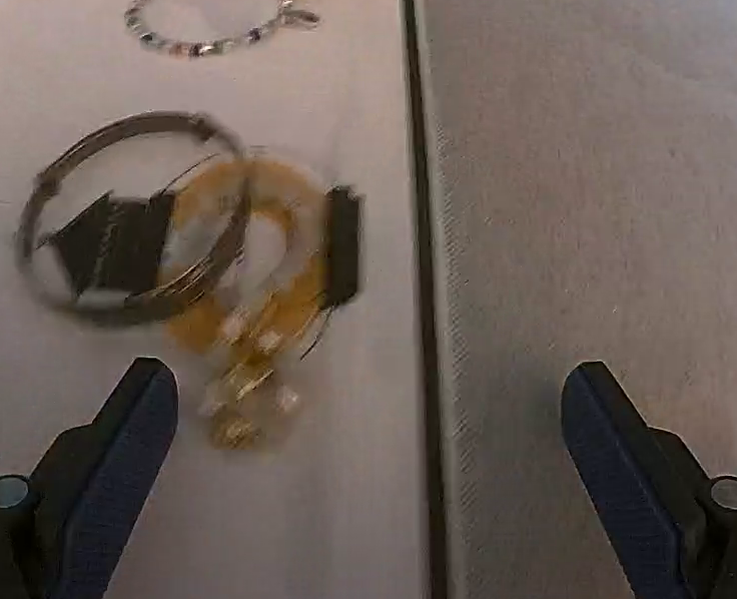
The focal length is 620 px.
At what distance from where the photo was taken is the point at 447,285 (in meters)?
0.142

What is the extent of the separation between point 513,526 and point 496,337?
0.043 m

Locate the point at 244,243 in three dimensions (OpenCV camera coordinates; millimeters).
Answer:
(-30, -13, 146)

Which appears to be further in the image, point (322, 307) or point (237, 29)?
point (237, 29)

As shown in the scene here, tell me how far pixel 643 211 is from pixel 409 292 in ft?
0.228

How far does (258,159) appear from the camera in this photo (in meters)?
0.159

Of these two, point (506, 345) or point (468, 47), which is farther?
point (468, 47)

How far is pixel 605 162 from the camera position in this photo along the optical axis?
6.37 inches

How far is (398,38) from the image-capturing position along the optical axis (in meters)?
0.186

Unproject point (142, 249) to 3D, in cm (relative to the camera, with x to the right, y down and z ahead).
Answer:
(-5.5, -1.1, 14.4)

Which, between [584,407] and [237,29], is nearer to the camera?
[584,407]

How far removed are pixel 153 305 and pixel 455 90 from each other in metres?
0.106

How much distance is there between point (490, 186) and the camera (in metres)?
0.157

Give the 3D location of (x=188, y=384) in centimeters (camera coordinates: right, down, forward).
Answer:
(-3.8, 1.9, 12.8)

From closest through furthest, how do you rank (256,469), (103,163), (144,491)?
(144,491), (256,469), (103,163)

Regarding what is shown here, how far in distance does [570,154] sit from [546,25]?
0.207 feet

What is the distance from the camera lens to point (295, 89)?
0.567 feet

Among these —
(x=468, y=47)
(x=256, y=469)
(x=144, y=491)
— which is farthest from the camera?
(x=468, y=47)

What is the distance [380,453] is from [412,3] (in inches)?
6.04

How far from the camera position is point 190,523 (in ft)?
0.372

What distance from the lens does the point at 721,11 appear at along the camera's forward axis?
207 millimetres

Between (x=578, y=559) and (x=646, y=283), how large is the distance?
0.228 ft

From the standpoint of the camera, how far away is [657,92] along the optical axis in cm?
17.8
